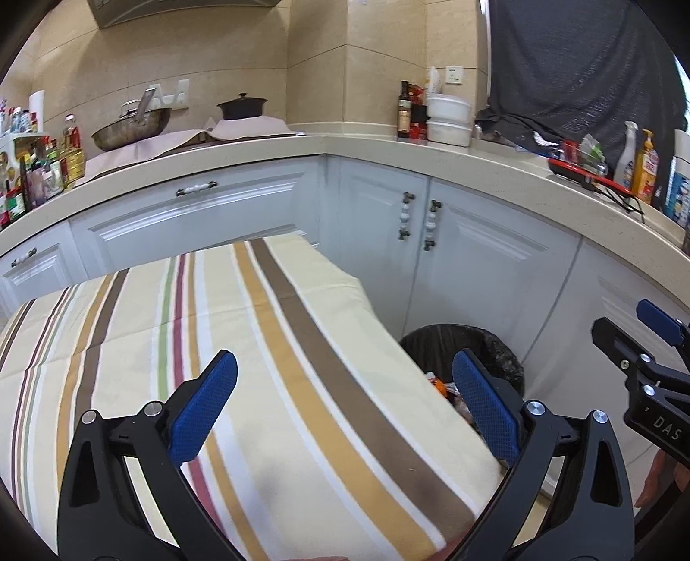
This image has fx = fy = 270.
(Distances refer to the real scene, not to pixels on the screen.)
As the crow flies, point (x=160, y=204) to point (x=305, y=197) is 45 cm.
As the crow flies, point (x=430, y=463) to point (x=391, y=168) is 61 cm.
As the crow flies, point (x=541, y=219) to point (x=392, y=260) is 42 cm.
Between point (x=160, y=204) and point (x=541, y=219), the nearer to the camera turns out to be point (x=541, y=219).
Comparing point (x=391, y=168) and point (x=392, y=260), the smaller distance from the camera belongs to point (x=391, y=168).
